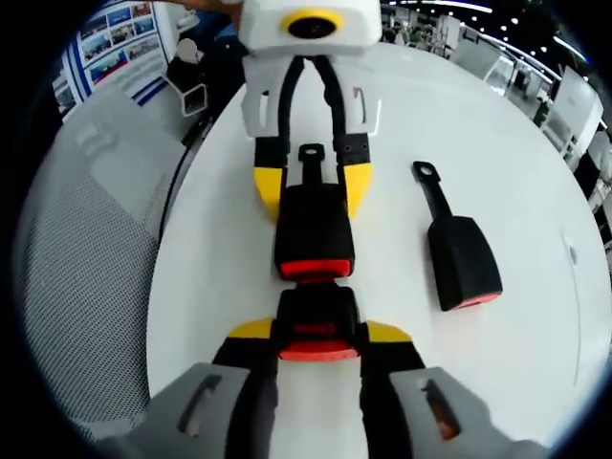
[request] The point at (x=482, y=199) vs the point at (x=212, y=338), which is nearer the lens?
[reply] The point at (x=212, y=338).
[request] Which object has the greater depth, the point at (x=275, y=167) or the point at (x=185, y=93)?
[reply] The point at (x=185, y=93).
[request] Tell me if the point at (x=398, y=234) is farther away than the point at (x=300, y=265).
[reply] Yes.
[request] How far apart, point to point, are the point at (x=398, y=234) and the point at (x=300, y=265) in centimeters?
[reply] Around 8.6cm.
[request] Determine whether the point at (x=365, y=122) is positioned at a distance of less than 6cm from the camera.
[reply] No.
